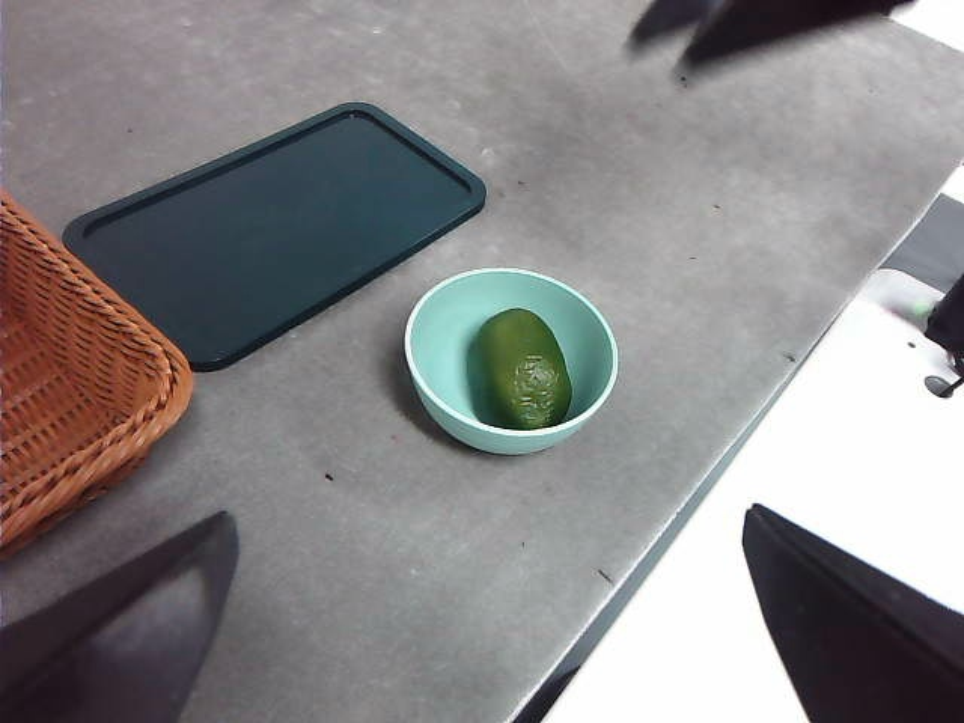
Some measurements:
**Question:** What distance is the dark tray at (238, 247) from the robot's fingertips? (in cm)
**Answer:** 40.6cm

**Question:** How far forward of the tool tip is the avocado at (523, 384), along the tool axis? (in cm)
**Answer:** 24.6cm

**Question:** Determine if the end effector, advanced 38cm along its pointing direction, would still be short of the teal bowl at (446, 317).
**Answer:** Nope

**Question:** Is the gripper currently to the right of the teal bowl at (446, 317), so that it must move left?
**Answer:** Yep

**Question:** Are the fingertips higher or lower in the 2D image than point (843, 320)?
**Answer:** Lower

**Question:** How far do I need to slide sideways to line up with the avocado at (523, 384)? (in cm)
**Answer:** Right: 1.6cm

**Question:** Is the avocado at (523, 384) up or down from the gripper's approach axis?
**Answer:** Down

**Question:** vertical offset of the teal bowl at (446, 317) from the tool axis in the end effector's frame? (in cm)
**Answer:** Down: 4.9cm

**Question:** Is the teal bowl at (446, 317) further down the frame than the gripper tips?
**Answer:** Nope

